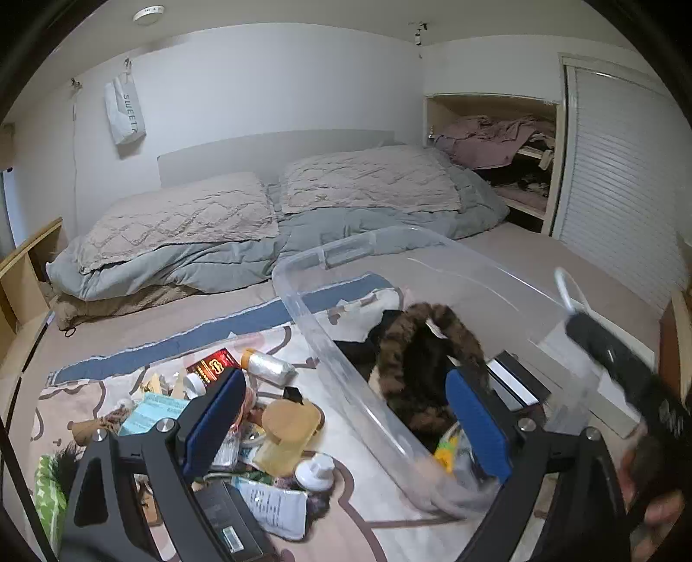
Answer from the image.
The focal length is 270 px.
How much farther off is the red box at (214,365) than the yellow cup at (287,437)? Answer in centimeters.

10.0 centimetres

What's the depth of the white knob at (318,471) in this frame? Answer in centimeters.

26.1 centimetres

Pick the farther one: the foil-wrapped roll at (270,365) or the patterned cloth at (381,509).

The foil-wrapped roll

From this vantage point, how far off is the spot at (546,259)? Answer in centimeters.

72.3 centimetres

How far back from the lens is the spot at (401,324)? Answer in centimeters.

30.6 centimetres

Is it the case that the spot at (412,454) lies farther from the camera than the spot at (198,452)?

Yep

